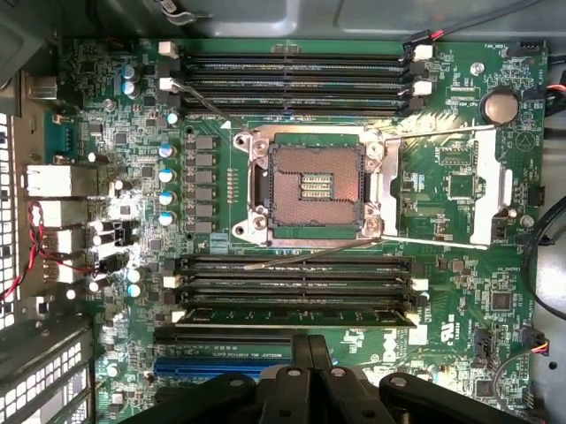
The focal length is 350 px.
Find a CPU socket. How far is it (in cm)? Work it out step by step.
Pixel: (315, 182)
Endpoints: (248, 185), (389, 188)
Apparent span = sqrt((389 - 248)**2 + (188 - 185)**2) = 141 px
Physical span ~ 8.6 cm
Distance from the camera = focal length * physical span / apparent span = 350 * 8.6 / 141 = 21.3 cm
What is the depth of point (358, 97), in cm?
21.3
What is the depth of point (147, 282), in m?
0.22
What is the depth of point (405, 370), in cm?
22.5
